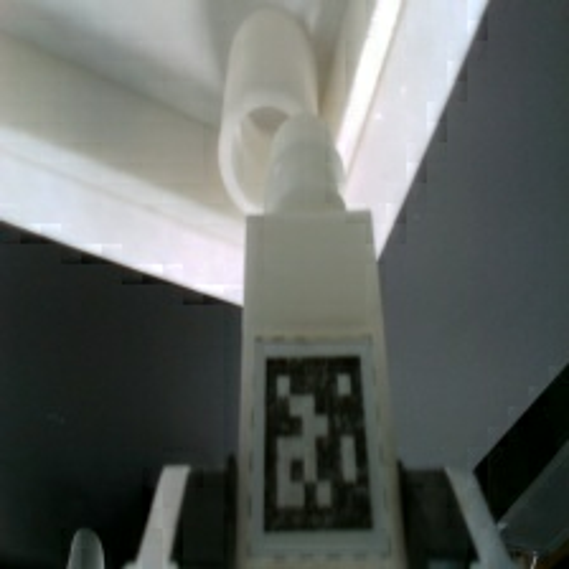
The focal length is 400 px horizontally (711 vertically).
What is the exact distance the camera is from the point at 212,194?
0.14 metres

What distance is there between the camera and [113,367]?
236 mm

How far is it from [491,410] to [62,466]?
0.30 meters

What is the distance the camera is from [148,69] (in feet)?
0.48

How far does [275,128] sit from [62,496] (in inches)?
10.58

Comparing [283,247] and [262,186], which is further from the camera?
[262,186]

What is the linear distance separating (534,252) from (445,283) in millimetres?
41

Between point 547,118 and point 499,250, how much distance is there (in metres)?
0.04

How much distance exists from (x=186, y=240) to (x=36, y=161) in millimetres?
50

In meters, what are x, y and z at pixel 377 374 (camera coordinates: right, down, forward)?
(0.017, 0.010, 0.078)

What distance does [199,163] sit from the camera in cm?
14.8

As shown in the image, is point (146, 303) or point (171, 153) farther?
point (146, 303)

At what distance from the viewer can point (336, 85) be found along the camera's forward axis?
136mm

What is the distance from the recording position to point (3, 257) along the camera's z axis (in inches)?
7.67

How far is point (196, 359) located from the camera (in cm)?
23.2

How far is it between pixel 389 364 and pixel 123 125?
0.16 metres

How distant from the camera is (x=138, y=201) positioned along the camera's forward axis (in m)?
0.14

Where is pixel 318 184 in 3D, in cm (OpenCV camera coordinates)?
(0.7, -1.3, 9.4)

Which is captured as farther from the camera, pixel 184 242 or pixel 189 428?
pixel 189 428

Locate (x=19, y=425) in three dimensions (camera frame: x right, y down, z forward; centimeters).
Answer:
(-17.8, 5.4, 26.6)

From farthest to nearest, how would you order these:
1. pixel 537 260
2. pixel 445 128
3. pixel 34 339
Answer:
pixel 34 339 > pixel 537 260 > pixel 445 128

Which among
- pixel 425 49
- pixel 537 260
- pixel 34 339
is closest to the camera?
pixel 425 49

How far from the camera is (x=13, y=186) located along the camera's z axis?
0.453 ft
